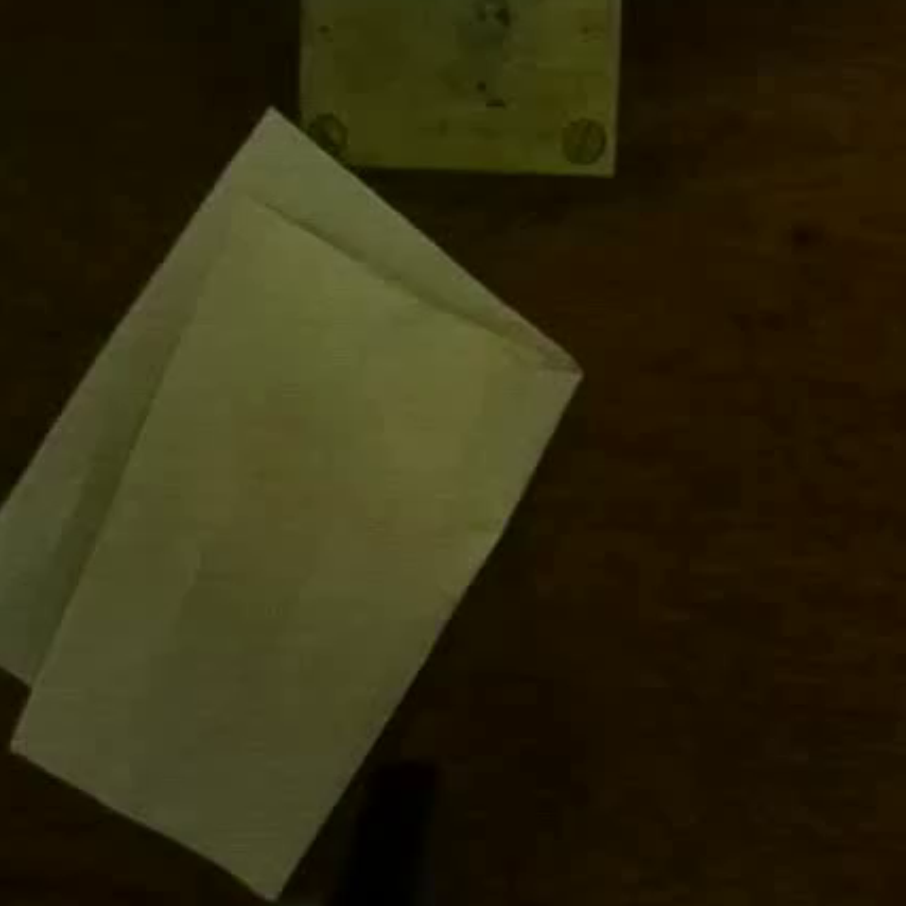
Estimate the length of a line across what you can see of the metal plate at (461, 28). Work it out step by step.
True size ~ 7.9 cm
Edges: (300, 24), (623, 27)
Size in pixels = sqrt((623 - 300)**2 + (27 - 24)**2) = 323 px
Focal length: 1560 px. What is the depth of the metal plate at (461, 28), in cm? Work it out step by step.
Distance from the camera = focal length * true size / size in pixels = 1560 * 7.9 / 323 = 38.2 cm
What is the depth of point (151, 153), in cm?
39.2
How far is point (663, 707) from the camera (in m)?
0.400
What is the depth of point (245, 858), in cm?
43.0
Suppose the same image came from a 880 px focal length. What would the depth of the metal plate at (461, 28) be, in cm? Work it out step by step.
Distance from the camera = focal length * true size / size in pixels = 880 * 7.9 / 323 = 21.5 cm
